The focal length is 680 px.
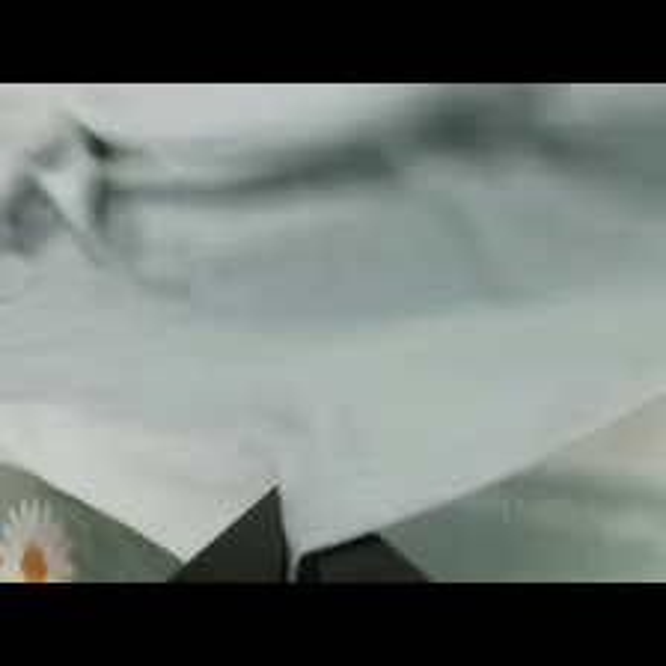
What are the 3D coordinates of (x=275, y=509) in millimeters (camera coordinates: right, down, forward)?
(-4, 35, 171)

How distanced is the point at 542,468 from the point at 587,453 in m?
0.02

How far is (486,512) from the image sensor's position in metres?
0.35

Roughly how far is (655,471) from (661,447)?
0.43 inches

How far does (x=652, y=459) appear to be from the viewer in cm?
30.3

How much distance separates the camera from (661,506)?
0.30 m

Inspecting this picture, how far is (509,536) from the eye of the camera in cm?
34.4

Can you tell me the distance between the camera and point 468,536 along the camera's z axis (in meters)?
0.36

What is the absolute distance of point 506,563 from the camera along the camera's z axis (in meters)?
0.34

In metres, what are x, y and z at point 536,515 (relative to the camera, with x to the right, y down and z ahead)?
(0.122, 0.072, 0.336)

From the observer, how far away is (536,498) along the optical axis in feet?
1.10

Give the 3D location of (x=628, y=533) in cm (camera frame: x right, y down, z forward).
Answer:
(15.4, 7.4, 31.0)

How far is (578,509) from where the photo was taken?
32.3 centimetres

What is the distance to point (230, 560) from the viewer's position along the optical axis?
13.9 centimetres
